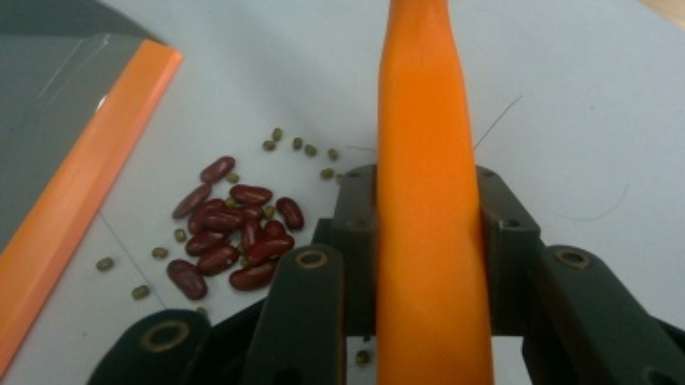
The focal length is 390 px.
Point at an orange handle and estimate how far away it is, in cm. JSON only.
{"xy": [434, 353], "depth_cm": 7.3}
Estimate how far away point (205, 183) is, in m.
0.153
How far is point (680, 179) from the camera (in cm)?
18.4
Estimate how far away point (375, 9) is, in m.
0.211
